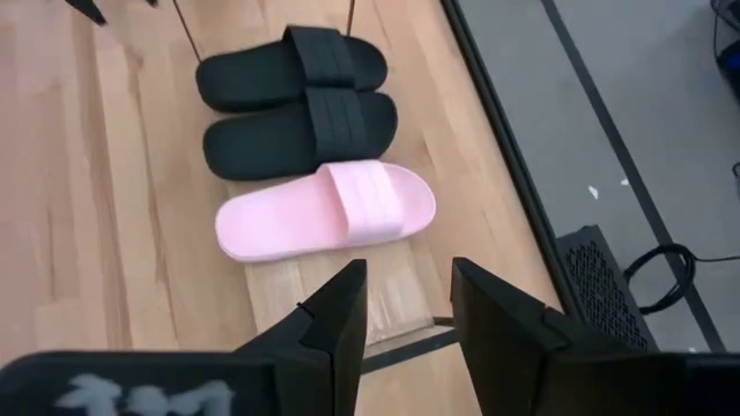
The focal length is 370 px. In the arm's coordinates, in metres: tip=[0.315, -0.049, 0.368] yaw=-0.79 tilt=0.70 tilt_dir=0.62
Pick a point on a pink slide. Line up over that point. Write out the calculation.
Pink slide: at (361, 203)
Where the gripper would land: (339, 320)
Gap right in the image: about 0.014 m
Gap up in the image: about 0.119 m
Image right, in the arm's axes = (cos(yaw), sin(yaw)) = (cos(-0.79), sin(-0.79)) = (0.704, -0.710)
Image up, in the arm's axes = (-sin(yaw), cos(yaw)) = (0.710, 0.704)
Move = gap right * image right + gap up * image up = 0.014 * (0.704, -0.710) + 0.119 * (0.710, 0.704) = (0.094, 0.074) m
Goal = tip + move = (0.315, -0.049) + (0.094, 0.074) = (0.409, 0.025) m
Length of the move = sqrt(0.094^2 + 0.074^2) = 0.120 m
Lined up to begin with (within 0.02 m)? 0.120 >= 0.02, so no
